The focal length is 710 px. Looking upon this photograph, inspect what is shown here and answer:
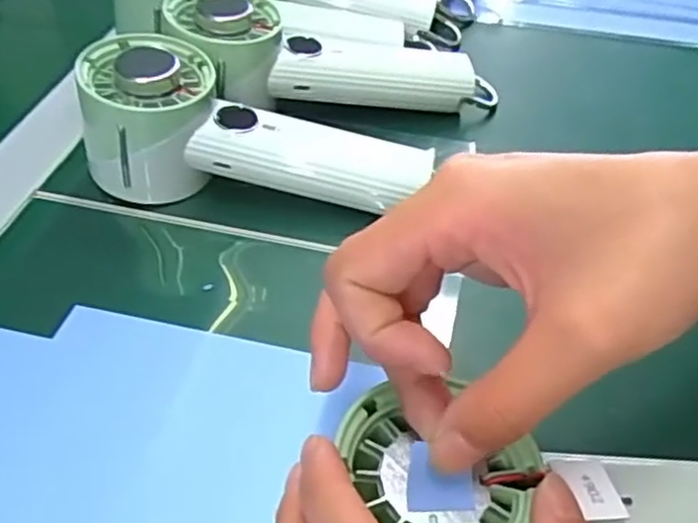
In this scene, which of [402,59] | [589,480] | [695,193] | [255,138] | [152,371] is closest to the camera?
[695,193]

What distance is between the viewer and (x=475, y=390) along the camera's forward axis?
0.193 metres

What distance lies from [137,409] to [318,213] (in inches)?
5.02

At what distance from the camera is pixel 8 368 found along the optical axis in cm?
30.4

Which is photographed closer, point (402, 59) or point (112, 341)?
point (112, 341)

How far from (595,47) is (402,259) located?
1.221 feet

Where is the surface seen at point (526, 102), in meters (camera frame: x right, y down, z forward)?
(0.111, -0.100, 0.441)

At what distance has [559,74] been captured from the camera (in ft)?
1.528

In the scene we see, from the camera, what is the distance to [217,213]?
36.3 cm

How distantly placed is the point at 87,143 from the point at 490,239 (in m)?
0.283

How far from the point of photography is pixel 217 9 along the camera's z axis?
0.384 meters

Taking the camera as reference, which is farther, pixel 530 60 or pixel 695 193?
pixel 530 60

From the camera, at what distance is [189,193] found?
36.9 cm

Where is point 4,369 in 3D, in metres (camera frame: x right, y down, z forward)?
(-0.143, 0.045, 0.304)

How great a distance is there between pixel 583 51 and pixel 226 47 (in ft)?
0.846

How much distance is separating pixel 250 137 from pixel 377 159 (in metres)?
0.063

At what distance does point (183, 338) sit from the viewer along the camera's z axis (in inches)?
12.40

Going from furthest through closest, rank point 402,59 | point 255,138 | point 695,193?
point 402,59, point 255,138, point 695,193

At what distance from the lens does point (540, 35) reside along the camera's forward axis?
498 millimetres

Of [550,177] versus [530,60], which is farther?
[530,60]

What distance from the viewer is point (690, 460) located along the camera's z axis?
9.64 inches

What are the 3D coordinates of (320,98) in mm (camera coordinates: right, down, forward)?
(-16, -93, 408)

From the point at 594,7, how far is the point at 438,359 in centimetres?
42.9
